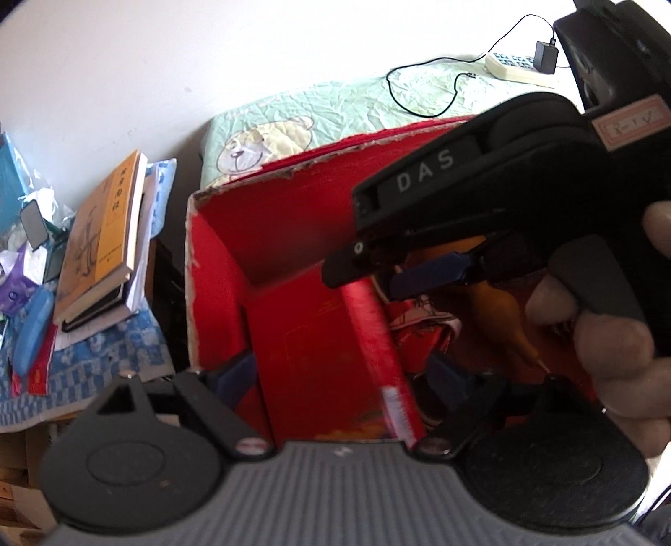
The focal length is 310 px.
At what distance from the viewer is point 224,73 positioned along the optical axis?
433 mm

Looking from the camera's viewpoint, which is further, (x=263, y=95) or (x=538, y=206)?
(x=263, y=95)

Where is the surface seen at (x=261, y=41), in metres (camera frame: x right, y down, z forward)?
(-0.144, -0.406, 0.404)

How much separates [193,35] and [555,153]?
1.840 feet

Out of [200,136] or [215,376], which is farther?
[200,136]

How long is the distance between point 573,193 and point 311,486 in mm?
99

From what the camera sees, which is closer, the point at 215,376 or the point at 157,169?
the point at 215,376

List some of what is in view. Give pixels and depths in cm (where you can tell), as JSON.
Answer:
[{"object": "big red box", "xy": [214, 294], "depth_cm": 16.6}, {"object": "small red carton", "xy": [319, 357]}]

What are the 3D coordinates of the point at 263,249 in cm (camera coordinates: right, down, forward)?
(-6.3, -2.2, 23.2)

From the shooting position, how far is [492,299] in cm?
21.4

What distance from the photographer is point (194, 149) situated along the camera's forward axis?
0.533 m

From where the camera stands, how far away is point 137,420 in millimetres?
58

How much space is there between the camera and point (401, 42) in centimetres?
46.7

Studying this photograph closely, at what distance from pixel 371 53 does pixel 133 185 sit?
47.5 cm

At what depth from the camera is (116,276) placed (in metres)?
0.287

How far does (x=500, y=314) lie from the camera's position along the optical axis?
0.207 metres

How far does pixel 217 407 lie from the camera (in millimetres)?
74

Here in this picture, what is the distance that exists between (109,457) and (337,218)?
207mm
